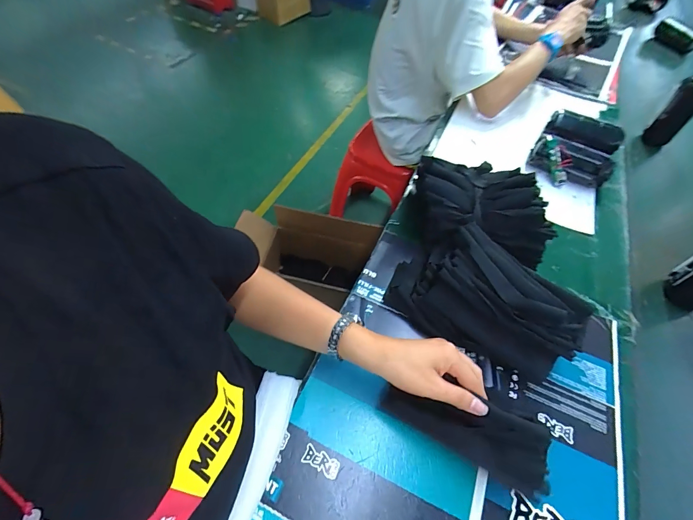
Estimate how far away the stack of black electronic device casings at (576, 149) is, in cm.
66.1
